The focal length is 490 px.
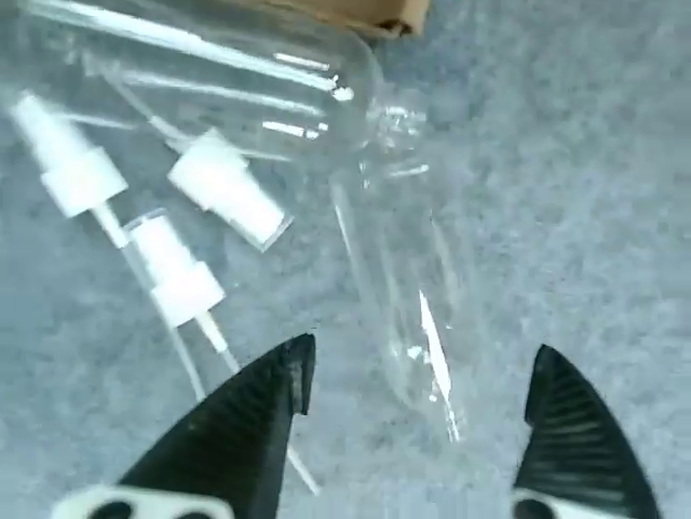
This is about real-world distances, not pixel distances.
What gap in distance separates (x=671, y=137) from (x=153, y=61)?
0.605 feet

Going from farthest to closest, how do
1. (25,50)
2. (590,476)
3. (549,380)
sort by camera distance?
(25,50), (549,380), (590,476)

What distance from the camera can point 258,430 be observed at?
0.308 ft

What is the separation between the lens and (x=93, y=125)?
0.573 feet

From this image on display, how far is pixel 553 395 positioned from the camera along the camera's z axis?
100 millimetres

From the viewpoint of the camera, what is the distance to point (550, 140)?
0.579 ft

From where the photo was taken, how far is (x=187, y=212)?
18.6 centimetres

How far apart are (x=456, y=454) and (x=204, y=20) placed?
207 mm

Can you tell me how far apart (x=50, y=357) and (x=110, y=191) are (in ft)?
0.29

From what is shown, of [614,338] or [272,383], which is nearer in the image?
[272,383]

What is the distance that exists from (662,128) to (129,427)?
251mm

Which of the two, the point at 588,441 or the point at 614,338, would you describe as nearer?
the point at 588,441

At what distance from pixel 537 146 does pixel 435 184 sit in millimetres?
39

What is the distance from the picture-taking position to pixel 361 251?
192 mm

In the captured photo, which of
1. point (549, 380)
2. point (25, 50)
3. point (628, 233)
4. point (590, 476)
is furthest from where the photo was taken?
point (628, 233)

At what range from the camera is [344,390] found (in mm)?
216

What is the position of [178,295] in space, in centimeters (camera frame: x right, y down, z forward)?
(-6.5, 1.3, 17.8)

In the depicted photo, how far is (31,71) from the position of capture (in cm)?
16.8

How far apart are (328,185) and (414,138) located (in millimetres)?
36

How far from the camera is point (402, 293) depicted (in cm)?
19.8

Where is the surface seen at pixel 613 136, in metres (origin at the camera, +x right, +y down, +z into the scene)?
(0.092, -0.044, 0.176)

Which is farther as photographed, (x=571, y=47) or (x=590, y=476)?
(x=571, y=47)

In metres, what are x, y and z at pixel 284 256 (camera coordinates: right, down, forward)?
(-0.029, -0.001, 0.192)
